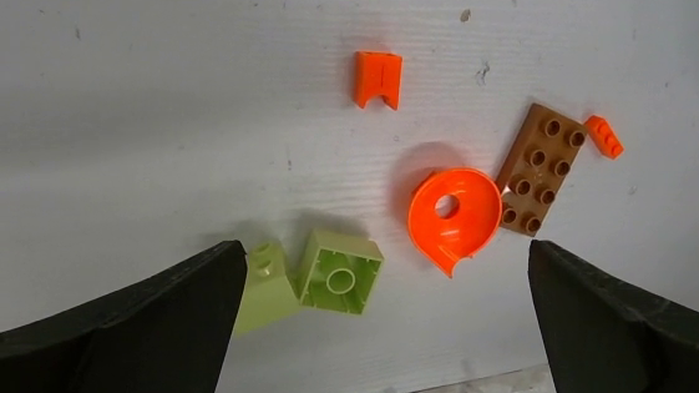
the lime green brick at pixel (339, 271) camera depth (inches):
9
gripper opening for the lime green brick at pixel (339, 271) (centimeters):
4
